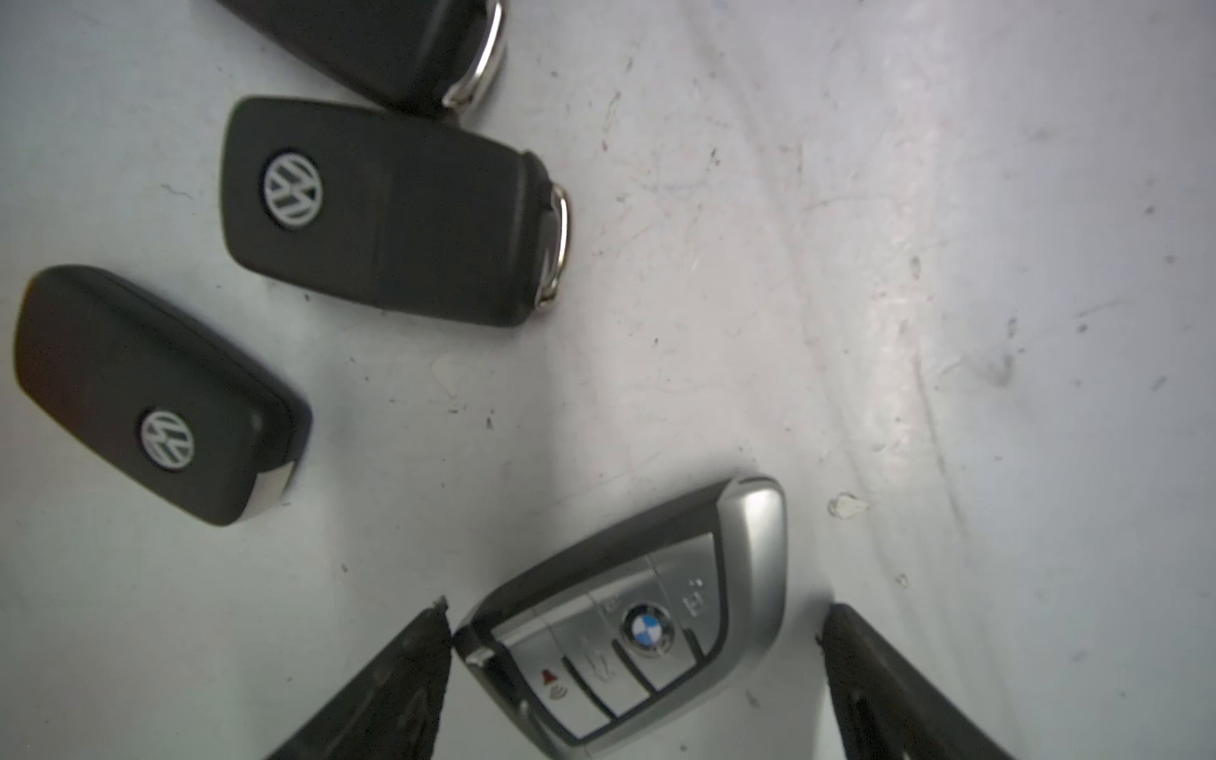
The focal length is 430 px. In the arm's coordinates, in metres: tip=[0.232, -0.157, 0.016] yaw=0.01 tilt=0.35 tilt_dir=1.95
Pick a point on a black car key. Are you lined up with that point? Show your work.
Black car key: at (386, 209)
Spot straight below the gripper: (624, 620)
Offset right in the image ~ -0.041 m
Offset up in the image ~ 0.080 m
Image right, in the arm's axes = (cos(yaw), sin(yaw)) = (cos(0.01), sin(0.01)) = (1.000, 0.010)
Image up, in the arm's axes = (-sin(yaw), cos(yaw)) = (-0.010, 1.000)
Move = offset right * image right + offset up * image up = -0.041 * (1.000, 0.010) + 0.080 * (-0.010, 1.000) = (-0.042, 0.080) m
Goal = tip + move = (0.232, -0.157) + (-0.042, 0.080) = (0.190, -0.077) m
Length of the move = sqrt((-0.042)**2 + 0.080**2) = 0.090 m
Lined up (within 0.02 m)? 0.090 >= 0.02, so no
